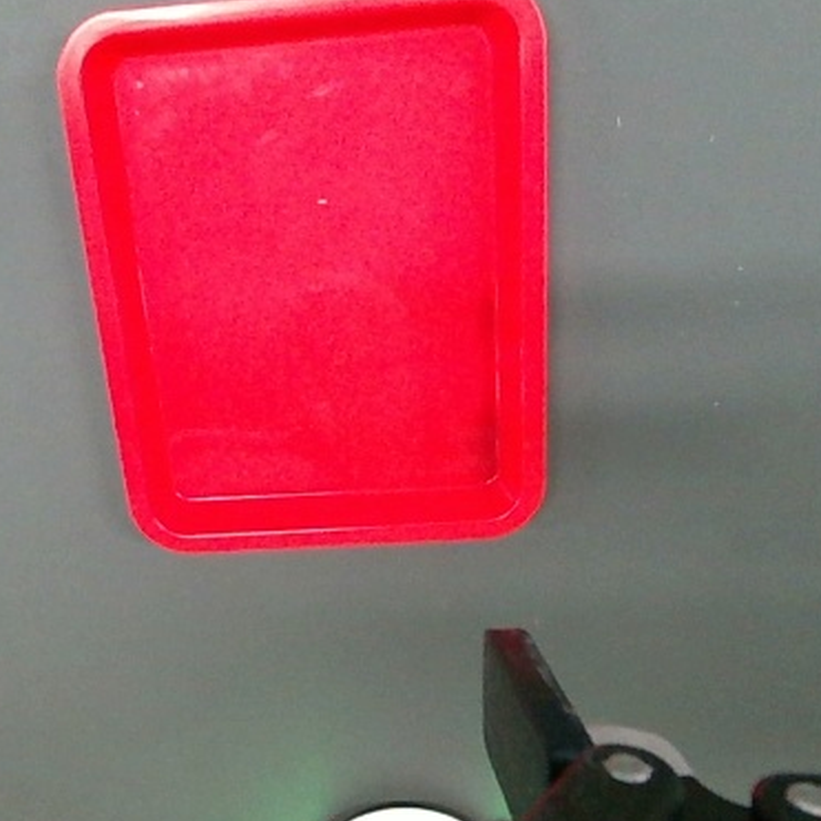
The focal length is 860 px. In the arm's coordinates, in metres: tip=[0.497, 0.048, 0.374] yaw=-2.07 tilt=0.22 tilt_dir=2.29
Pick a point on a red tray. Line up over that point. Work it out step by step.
Red tray: at (317, 264)
Where the gripper would land: (320, 285)
Error right in the picture ≈ -0.001 m
Error up in the picture ≈ 0.013 m
Picture right, in the arm's axes = (cos(yaw), sin(yaw)) = (cos(-2.07), sin(-2.07)) = (-0.479, -0.878)
Picture up, in the arm's axes = (-sin(yaw), cos(yaw)) = (0.878, -0.479)
Move = error right × picture right + error up × picture up = -0.001 × (-0.479, -0.878) + 0.013 × (0.878, -0.479) = (0.012, -0.005) m
Goal = tip + move = (0.497, 0.048) + (0.012, -0.005) = (0.509, 0.043) m
Length of the move = √(0.012² + (-0.005)²) = 0.013 m
Lined up before the move (within 0.02 m)? 0.013 < 0.02, so yes
